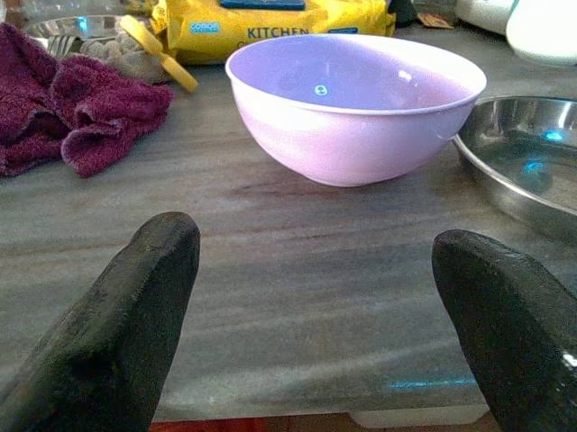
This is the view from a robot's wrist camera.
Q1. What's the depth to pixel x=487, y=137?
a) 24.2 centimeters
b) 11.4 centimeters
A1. a) 24.2 centimeters

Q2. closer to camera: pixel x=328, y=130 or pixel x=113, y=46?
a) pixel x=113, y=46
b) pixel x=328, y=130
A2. b) pixel x=328, y=130

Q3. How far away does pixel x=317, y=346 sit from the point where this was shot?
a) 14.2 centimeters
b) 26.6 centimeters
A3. a) 14.2 centimeters

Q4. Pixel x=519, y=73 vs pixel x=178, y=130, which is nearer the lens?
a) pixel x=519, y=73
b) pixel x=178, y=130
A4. b) pixel x=178, y=130

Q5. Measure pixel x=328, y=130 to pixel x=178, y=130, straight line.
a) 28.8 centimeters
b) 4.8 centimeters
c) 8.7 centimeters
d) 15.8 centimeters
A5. d) 15.8 centimeters

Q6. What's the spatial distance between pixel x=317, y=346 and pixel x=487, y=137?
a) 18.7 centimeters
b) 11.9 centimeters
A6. a) 18.7 centimeters

